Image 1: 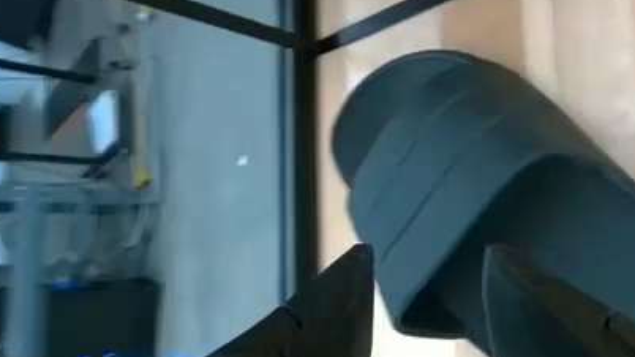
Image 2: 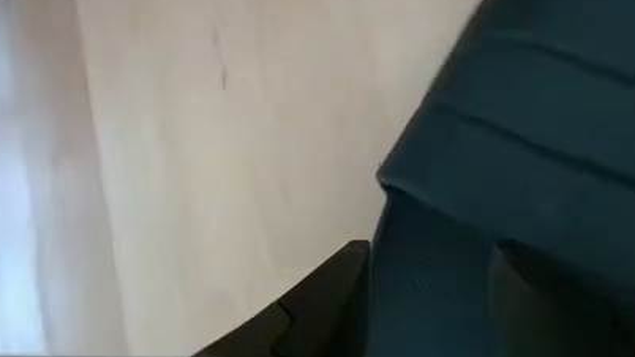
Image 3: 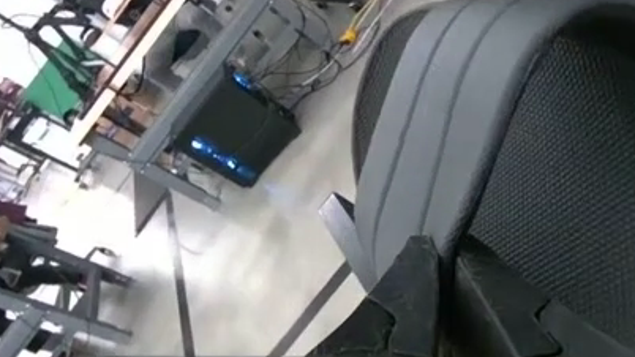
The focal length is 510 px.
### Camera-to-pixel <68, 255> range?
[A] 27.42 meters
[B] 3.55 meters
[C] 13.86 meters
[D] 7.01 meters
B

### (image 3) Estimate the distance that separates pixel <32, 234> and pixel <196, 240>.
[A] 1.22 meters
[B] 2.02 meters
A

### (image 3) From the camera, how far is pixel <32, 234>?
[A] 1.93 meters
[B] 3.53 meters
B

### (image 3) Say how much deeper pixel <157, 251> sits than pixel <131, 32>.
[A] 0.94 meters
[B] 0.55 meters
B

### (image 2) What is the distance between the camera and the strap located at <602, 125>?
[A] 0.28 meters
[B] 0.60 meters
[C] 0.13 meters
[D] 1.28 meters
C

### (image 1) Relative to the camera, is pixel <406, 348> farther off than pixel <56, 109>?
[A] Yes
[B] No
B

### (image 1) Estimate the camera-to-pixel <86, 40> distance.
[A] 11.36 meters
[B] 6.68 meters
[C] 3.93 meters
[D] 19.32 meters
C

